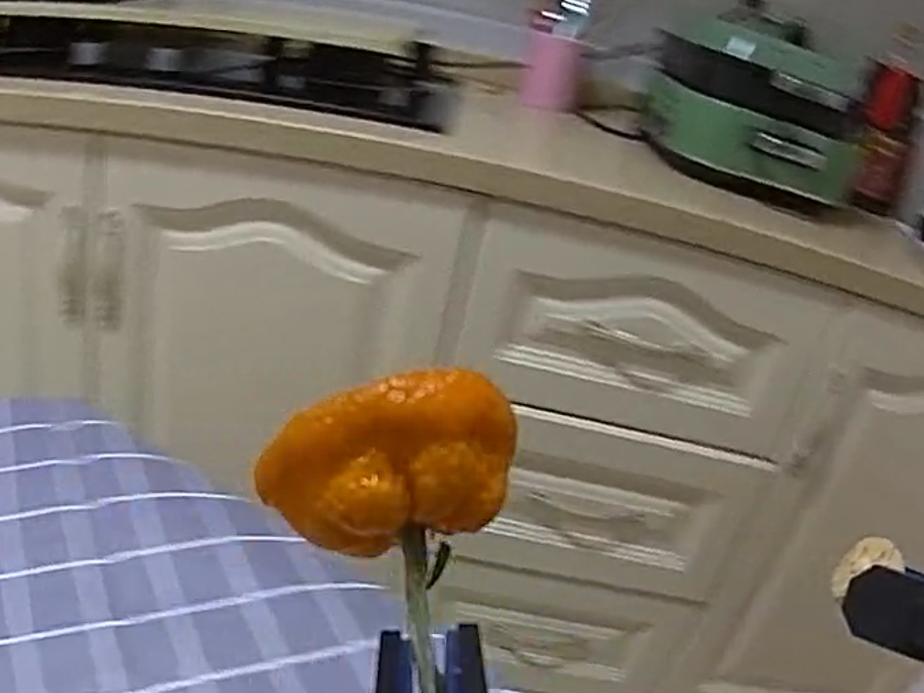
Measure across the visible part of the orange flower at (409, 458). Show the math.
Real size ≈ 3.9 cm
Opposite edges: (261, 498), (516, 430)
Size in the image = √((516 - 261)² + (498 - 430)²) = 264 px
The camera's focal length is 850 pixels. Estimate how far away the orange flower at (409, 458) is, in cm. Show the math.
Depth = focal length × real size / size in the image = 850 × 3.9 / 264 = 12.6 cm
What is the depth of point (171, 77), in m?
0.840
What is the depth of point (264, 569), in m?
0.375
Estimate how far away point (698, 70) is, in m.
0.871
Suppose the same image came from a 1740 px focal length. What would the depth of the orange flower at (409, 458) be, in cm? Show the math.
Depth = focal length × real size / size in the image = 1740 × 3.9 / 264 = 25.7 cm
